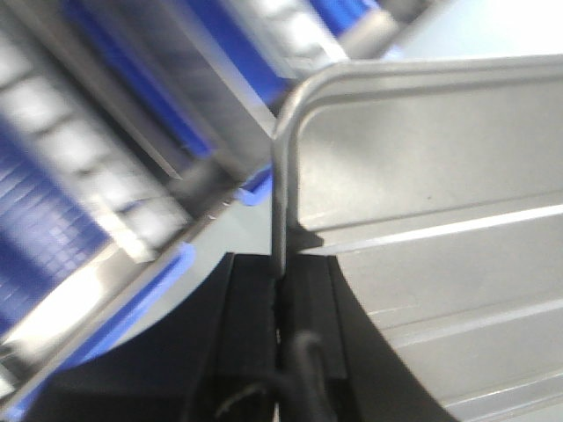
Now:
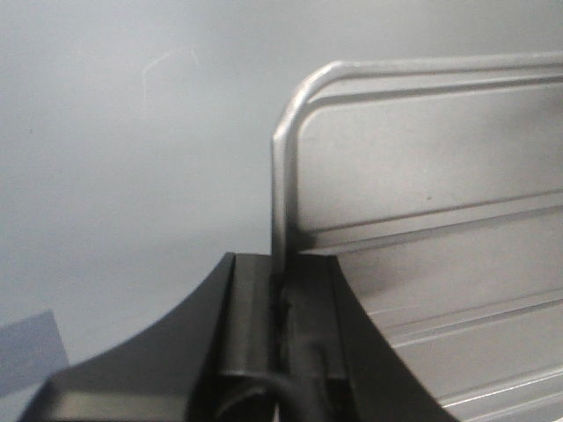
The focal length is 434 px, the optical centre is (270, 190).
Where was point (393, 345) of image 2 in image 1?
[394, 346]
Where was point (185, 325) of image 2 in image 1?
on the gripper
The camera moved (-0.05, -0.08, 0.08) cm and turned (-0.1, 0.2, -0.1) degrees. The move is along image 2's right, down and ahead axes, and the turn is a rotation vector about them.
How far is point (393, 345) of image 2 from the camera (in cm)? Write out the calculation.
In image 1: (394, 346)
Lens distortion: small
With the camera's turn undone = (394, 346) rotated by (0.1, -0.2, 0.1) degrees = (392, 345)
Shift in x = 392 - 393 = -1 px, too small to triangulate
Depth by eye ≈ 15.4 cm
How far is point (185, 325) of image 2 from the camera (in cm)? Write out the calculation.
In image 1: it moves with the camera, so can't triangulate
Depth by eye ≈ 8.0 cm
